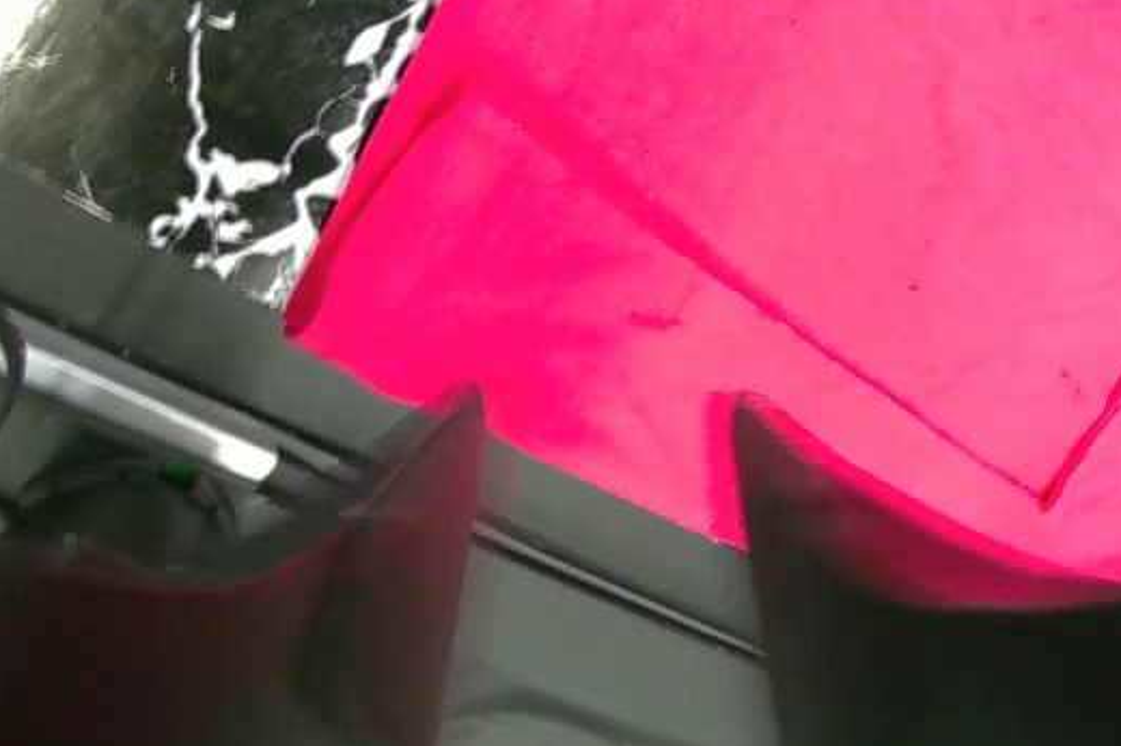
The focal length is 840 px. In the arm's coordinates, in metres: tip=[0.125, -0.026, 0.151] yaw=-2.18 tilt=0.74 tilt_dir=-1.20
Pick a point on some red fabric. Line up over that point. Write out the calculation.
Red fabric: at (813, 95)
Where the gripper would land: (411, 249)
Offset right in the image ≈ 0.160 m
Offset up in the image ≈ 0.048 m
Image right, in the arm's axes = (cos(yaw), sin(yaw)) = (cos(-2.18), sin(-2.18)) = (-0.572, -0.820)
Image up, in the arm's axes = (-sin(yaw), cos(yaw)) = (0.820, -0.572)
Move = offset right · image right + offset up · image up = 0.160 · (-0.572, -0.820) + 0.048 · (0.820, -0.572) = (-0.052, -0.159) m
Target = tip + move = (0.125, -0.026) + (-0.052, -0.159) = (0.073, -0.185) m
Distance to move = √((-0.052)² + (-0.159)²) = 0.167 m
Lined up to begin with (within 0.02 m)? 0.167 ≥ 0.02, so no
